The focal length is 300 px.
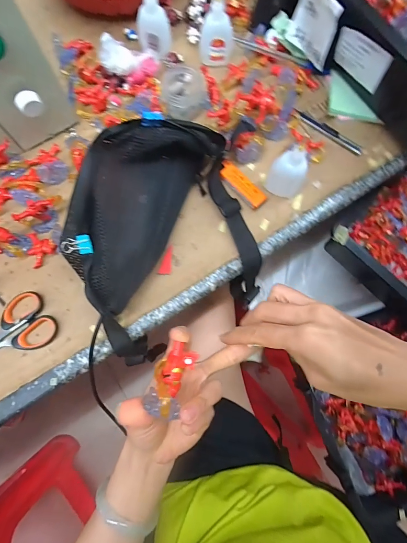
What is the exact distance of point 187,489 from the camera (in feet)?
1.33

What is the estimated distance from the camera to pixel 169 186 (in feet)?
1.11

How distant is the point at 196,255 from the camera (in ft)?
1.27

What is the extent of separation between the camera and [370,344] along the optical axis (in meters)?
0.21

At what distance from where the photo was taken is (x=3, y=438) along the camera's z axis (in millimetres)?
1064

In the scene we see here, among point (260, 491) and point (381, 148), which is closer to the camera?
point (260, 491)

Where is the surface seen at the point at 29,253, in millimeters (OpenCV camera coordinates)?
(-219, -23, 372)

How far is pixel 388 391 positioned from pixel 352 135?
0.36 metres

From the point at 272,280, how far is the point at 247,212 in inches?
10.52

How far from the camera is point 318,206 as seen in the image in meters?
0.41

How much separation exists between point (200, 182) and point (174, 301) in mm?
159

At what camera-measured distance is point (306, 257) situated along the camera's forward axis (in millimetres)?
637

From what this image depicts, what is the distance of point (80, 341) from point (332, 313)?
0.936ft

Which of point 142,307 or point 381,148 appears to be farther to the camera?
point 381,148

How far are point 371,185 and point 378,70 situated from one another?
14.1 cm

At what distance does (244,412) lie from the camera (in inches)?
21.95

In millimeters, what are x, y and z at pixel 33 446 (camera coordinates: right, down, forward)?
(-635, 655, 1111)

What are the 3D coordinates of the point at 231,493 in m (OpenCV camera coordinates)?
(0.037, 0.290, 0.388)

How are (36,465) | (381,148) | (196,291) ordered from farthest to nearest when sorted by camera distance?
(36,465) > (381,148) > (196,291)

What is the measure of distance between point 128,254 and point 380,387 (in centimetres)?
24.9

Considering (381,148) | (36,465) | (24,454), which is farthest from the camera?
(24,454)

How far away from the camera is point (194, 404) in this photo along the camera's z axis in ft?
0.68

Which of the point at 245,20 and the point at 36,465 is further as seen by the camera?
the point at 36,465
